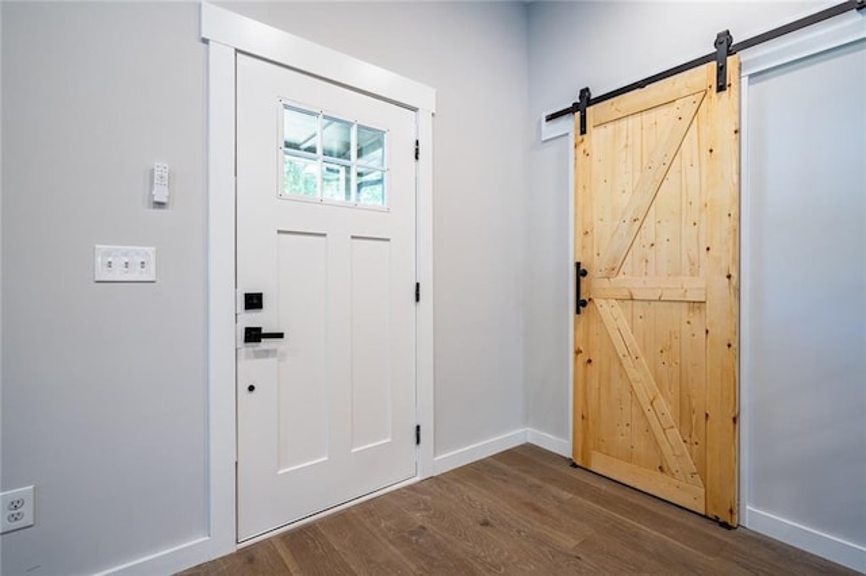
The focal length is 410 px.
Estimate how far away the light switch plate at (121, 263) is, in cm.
155.1
